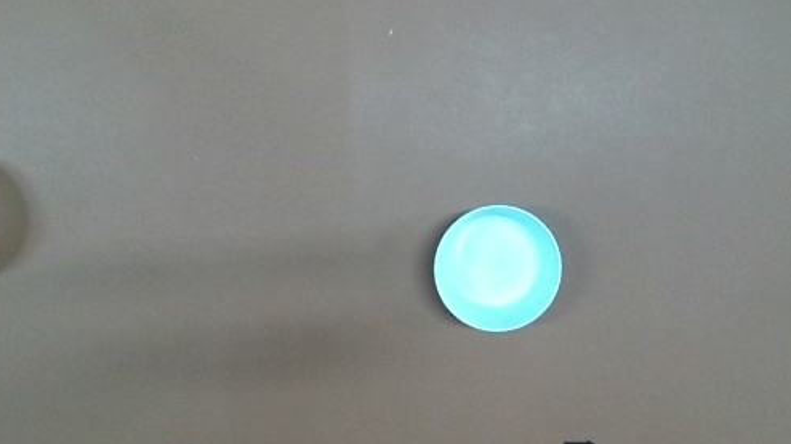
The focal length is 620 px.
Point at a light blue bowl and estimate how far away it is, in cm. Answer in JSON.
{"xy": [498, 254], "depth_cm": 60.8}
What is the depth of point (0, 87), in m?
0.600
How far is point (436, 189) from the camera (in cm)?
61.1
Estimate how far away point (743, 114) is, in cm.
60.2
